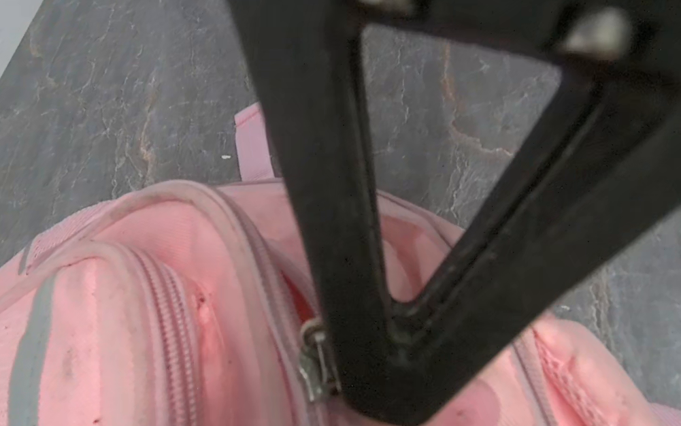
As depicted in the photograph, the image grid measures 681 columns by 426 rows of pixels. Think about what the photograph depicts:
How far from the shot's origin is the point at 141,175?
39.7cm

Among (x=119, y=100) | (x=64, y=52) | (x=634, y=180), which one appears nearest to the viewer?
(x=634, y=180)

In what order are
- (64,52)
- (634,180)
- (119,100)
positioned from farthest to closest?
1. (64,52)
2. (119,100)
3. (634,180)

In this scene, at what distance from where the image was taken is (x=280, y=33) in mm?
52

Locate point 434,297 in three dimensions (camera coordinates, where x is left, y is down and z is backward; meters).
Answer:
(-0.015, 0.013, -0.074)

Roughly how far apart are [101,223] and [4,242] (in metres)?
0.347

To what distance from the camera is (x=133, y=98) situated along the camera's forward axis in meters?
0.447

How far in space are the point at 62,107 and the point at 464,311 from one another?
534 mm

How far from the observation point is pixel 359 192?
0.062m

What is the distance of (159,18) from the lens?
0.489 meters

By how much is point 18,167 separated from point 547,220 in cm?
54.7

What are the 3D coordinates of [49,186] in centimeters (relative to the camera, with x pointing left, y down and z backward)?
(27.7, -2.0, -44.0)

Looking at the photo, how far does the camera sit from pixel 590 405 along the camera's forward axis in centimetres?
13.3

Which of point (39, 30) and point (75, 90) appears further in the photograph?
point (39, 30)

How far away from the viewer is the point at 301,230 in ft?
0.215

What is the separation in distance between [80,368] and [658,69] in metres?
0.134

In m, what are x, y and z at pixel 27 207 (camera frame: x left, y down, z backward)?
(0.298, -0.002, -0.439)

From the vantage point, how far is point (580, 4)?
45mm

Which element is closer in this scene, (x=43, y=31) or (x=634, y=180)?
(x=634, y=180)

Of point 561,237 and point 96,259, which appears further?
point 96,259

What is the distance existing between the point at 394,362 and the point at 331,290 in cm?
1.6

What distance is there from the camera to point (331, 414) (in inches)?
3.34
